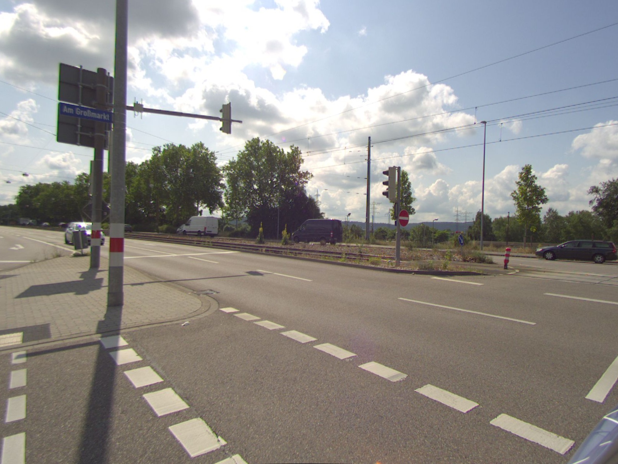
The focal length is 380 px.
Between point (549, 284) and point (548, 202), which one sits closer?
point (549, 284)

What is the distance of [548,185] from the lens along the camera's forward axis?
34.2 metres

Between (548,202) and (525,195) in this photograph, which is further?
(525,195)

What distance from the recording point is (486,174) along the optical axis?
120ft

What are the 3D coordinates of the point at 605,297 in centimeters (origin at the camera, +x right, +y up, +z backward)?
(670, -135, -797)

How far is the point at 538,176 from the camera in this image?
3467 cm

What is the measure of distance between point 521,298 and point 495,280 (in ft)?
9.06

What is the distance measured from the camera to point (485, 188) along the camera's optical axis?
120 feet

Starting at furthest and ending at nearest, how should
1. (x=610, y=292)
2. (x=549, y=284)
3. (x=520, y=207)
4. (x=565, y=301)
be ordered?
(x=520, y=207) > (x=549, y=284) > (x=610, y=292) > (x=565, y=301)

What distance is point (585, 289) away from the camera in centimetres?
897

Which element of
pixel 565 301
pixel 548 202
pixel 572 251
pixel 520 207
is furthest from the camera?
pixel 520 207

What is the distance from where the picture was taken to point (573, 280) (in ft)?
34.6

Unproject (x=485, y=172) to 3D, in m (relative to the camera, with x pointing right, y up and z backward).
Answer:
(18.81, 5.55, -36.51)

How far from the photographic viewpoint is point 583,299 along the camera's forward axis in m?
7.67

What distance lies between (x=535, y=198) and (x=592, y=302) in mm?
30875

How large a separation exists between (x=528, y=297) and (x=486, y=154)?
3292cm

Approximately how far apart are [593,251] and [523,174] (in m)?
12.4

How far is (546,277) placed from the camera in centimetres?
1119

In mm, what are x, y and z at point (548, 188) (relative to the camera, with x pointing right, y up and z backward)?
(23386, 3867, -34055)

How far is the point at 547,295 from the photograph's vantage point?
8135mm

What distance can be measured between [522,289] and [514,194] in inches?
1239

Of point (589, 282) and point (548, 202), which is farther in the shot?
point (548, 202)

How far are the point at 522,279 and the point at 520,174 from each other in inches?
1183
